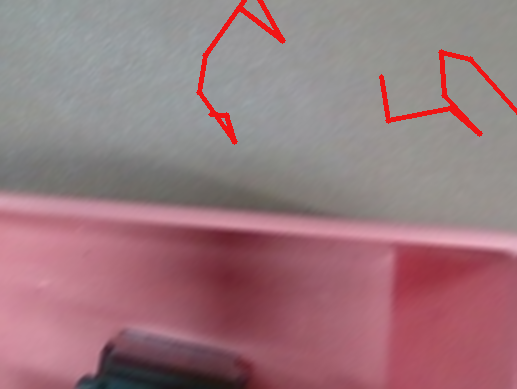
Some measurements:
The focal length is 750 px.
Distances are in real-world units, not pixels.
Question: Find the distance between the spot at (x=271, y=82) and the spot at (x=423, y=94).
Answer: Around 1.7 inches.

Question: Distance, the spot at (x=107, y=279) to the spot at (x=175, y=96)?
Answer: Around 2.1 inches.

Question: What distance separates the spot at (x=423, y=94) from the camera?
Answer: Around 8.3 inches.

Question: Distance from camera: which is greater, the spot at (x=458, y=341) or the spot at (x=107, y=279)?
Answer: The spot at (x=107, y=279).

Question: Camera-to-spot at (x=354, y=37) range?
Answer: Around 8.2 inches.

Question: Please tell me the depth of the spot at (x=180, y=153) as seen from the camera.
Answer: Around 8.1 inches.

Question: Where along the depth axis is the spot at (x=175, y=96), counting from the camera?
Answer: Around 8.1 inches.

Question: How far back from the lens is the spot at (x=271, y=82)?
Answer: Around 8.2 inches.

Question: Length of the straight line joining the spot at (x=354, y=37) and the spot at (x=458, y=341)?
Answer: Around 3.4 inches.

